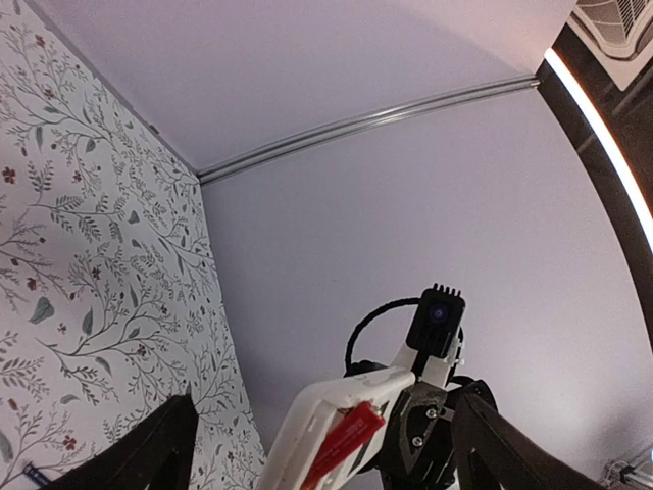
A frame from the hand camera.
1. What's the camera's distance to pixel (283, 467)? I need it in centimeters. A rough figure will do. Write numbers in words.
Nine centimetres
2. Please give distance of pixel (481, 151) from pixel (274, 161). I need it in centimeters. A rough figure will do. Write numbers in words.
Fifty centimetres
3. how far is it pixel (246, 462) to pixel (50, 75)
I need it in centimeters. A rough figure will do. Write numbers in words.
Sixty-three centimetres
